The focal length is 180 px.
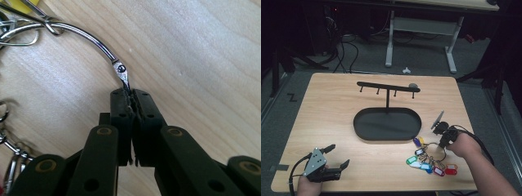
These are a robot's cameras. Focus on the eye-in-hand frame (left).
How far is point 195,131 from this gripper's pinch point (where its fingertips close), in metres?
0.046

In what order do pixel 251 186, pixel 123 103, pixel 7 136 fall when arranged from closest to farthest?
1. pixel 251 186
2. pixel 123 103
3. pixel 7 136

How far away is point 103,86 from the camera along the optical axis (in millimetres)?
103

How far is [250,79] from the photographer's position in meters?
0.113

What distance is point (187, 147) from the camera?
6.5 cm

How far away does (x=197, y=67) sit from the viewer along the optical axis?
0.350 ft

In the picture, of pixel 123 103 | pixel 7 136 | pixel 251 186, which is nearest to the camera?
pixel 251 186

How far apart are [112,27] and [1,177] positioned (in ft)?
0.406

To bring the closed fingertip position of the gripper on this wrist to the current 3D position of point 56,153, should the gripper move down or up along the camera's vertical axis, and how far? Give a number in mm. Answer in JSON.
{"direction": "down", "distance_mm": 28}

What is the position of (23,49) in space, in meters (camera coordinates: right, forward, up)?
(-0.059, 0.091, 0.027)

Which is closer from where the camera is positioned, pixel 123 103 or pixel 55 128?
pixel 123 103

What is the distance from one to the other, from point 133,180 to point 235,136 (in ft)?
0.249

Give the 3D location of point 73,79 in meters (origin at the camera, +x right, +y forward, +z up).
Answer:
(-0.033, 0.100, 0.011)

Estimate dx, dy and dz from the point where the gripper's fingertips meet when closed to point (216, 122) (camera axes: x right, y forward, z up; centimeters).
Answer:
(5.7, 0.7, -0.8)

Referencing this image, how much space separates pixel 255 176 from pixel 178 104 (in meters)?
0.060

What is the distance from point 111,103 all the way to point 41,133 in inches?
2.31

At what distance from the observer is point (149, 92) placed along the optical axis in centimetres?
10.8

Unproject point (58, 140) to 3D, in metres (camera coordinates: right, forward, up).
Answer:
(-0.047, 0.111, -0.028)

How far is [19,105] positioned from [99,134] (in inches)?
2.50

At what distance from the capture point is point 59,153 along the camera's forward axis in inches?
4.45

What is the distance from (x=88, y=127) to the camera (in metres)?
0.110

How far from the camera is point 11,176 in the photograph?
0.360 feet

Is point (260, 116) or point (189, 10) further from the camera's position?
point (260, 116)

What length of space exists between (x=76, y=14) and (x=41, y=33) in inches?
0.83

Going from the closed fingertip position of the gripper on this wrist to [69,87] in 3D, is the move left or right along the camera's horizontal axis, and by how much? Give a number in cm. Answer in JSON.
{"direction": "left", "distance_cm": 3.4}

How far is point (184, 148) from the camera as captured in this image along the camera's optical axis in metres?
0.064
